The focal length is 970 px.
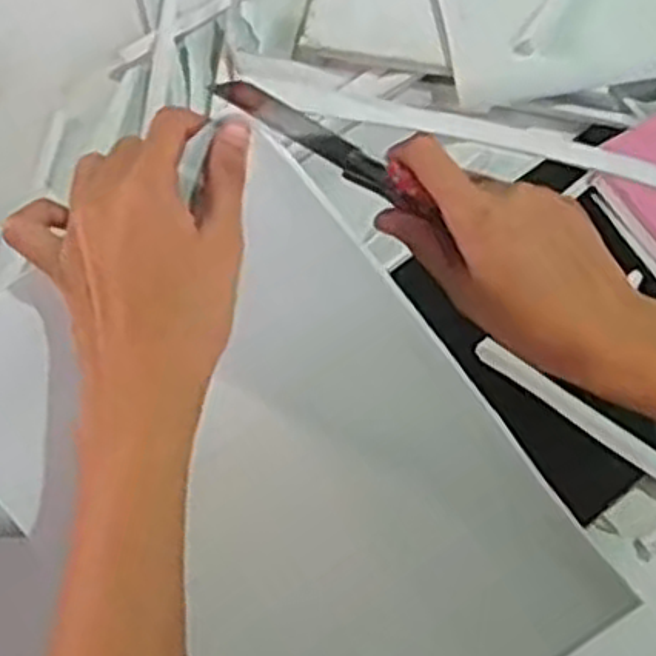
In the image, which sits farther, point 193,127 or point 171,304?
point 193,127

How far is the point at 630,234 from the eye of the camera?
0.676 m

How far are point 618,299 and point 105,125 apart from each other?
1.789ft

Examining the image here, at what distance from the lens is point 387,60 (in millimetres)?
755

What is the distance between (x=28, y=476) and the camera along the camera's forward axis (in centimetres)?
42.9

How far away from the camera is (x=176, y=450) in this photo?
0.355m

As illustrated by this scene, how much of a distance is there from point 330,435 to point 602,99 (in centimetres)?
42.5

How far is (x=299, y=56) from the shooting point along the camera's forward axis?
0.773 m

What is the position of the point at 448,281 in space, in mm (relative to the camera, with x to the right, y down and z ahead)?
(53, -21, 416)

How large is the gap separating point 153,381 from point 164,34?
1.749 feet

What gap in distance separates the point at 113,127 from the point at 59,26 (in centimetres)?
12.9

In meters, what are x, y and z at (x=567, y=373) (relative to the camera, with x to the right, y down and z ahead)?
(0.099, 0.019, 0.395)

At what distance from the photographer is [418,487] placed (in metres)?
0.418

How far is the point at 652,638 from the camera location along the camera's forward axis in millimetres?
600

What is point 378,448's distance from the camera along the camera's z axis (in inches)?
16.44

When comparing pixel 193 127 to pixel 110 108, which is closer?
pixel 193 127

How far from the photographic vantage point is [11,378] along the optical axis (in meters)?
0.425

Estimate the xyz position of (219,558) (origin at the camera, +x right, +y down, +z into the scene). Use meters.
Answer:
(-0.045, 0.097, 0.426)

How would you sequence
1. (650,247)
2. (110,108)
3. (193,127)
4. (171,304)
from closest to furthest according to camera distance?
(171,304)
(193,127)
(650,247)
(110,108)

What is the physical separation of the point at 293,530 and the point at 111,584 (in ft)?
0.365

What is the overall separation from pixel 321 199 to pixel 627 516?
0.348 metres

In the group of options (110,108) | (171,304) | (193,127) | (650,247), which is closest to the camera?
(171,304)
